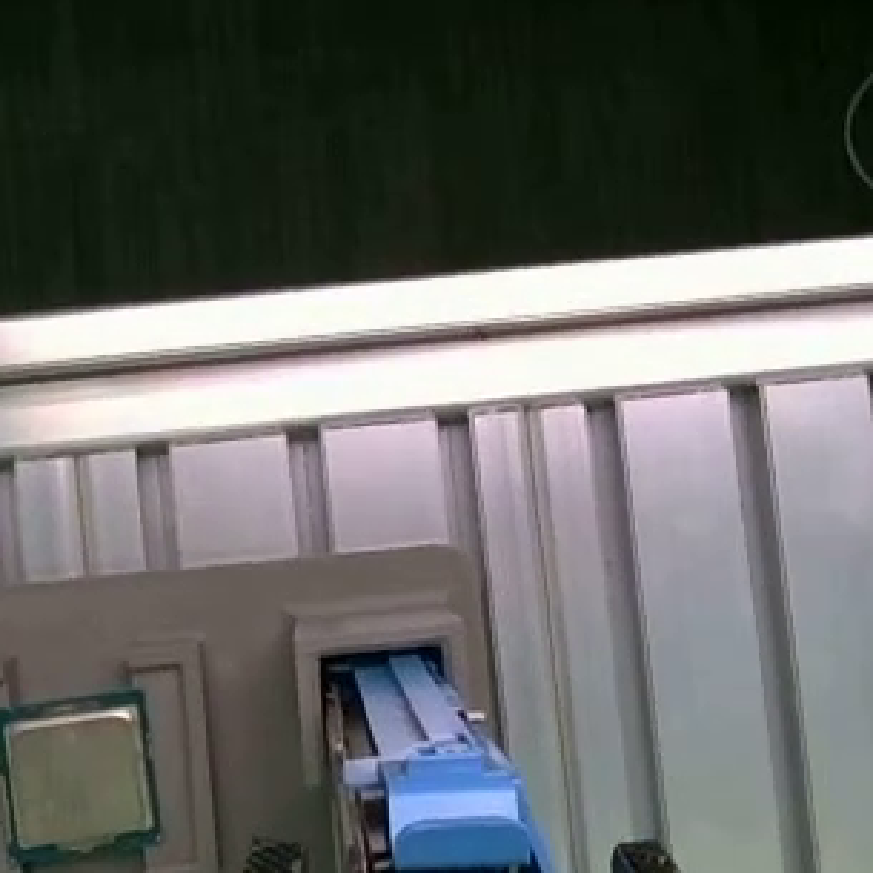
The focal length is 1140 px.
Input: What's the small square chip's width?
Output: ~3 cm
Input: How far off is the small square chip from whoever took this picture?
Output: ~27 cm
